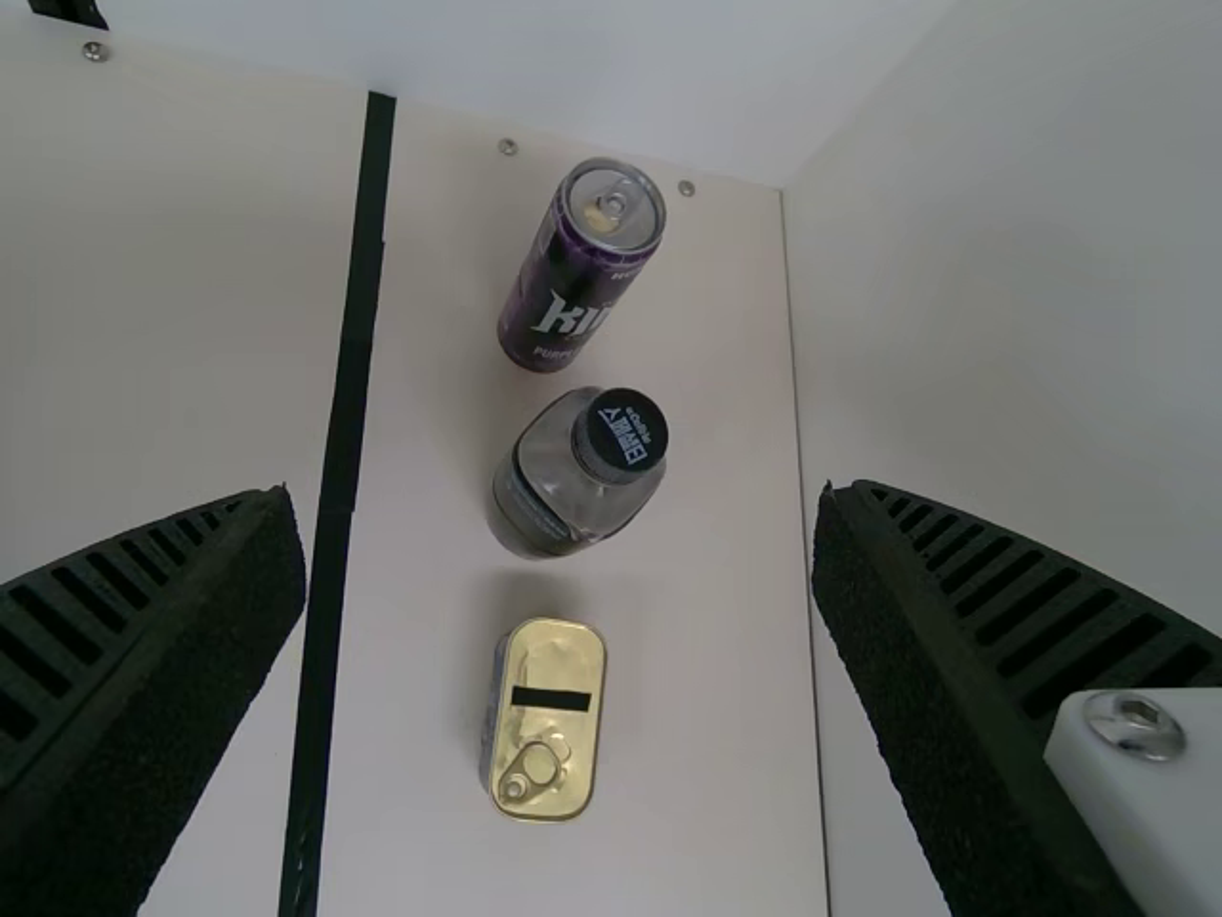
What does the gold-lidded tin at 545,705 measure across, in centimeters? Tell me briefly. Width-wise, the gold-lidded tin at 545,705 comes in at 5.9 cm.
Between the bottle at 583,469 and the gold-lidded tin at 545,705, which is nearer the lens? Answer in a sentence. From the camera's viewpoint, the closer of the gold-lidded tin at 545,705 and the bottle at 583,469 is the bottle.
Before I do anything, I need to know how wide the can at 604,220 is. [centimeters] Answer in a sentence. From the image, the width of the can at 604,220 is estimated at 5.3 cm.
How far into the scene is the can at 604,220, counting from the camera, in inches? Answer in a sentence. The camera sees the can at 604,220 at a depth of 14.4 in.
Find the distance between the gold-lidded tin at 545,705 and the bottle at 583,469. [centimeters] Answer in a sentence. The estimated distance from the bottle at 583,469 to the gold-lidded tin at 545,705 is 14.5 cm.
